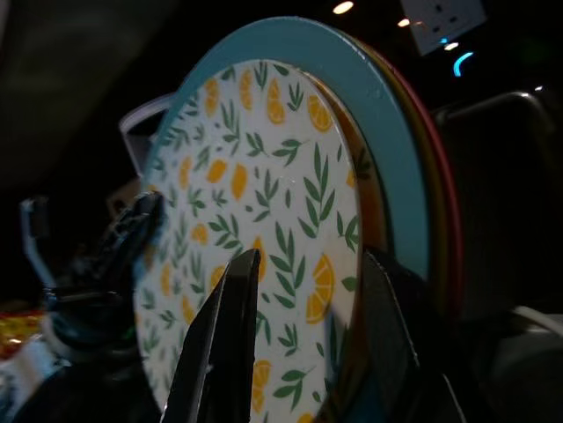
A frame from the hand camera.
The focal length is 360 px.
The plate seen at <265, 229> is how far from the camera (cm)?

around 16.2 cm

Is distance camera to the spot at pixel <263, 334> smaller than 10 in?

yes

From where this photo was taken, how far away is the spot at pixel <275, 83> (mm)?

around 160 mm

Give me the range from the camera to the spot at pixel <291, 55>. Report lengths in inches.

around 6.3 in

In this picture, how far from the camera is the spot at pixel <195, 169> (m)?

around 0.207 m

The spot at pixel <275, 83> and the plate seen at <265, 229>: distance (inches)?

around 2.6 in

